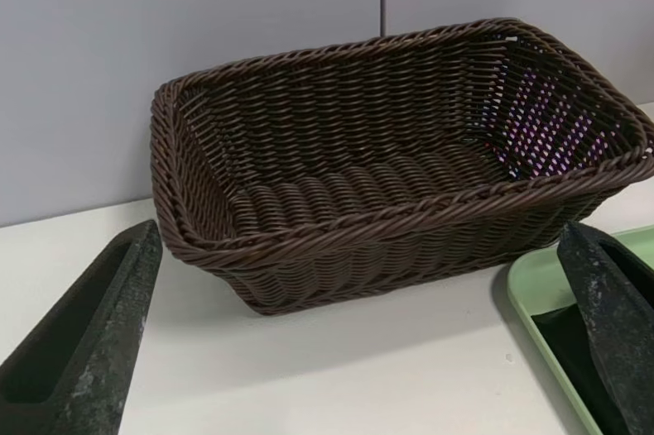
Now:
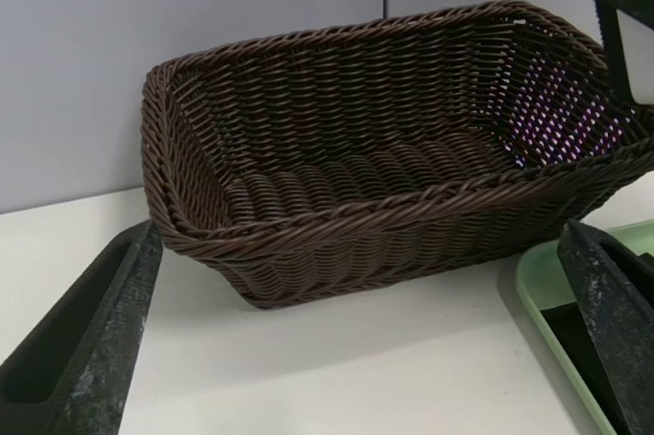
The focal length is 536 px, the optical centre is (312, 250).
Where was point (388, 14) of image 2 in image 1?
[385, 30]
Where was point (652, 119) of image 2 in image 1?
[635, 133]
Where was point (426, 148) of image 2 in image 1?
[423, 159]
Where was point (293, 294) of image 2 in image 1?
[295, 301]
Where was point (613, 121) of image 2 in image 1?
[600, 135]
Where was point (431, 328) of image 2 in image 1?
[427, 333]
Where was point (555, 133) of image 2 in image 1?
[546, 145]
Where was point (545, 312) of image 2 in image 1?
[536, 317]
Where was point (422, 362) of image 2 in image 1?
[418, 365]
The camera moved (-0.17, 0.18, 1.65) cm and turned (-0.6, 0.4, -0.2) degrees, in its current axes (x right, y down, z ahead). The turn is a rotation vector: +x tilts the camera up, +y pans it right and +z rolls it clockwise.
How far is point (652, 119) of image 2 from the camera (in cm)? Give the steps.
Match in image 1: (635, 133)
Lens distortion: small
With the camera's turn undone = (635, 133) rotated by (0.6, -0.4, 0.2) degrees = (631, 129)
Parallax in x = 631 − 652 = -21 px
Pixels from centre = 631 − 312 = 319 px
Depth = (focal length × move right − pixels from centre × move ahead) / parallax = (536 × (-0.17) − 319 × 1.65) / (-21) = (-91.12 − 526.35) / (-21) = -617.47 / (-21) = 29.4 cm
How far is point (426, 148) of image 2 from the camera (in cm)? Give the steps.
Match in image 1: (423, 159)
Lens distortion: small
With the camera's turn undone = (423, 159) rotated by (0.6, -0.4, 0.2) degrees = (420, 154)
Parallax in x = 420 − 426 = -6 px, too small to triangulate
Estimated depth ≈ 43.8 cm
